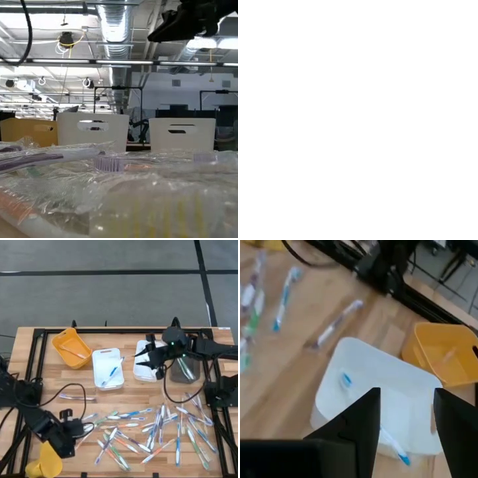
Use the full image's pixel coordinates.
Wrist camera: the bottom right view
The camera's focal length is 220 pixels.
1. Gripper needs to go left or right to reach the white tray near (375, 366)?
left
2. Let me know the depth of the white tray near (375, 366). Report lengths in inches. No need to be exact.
15
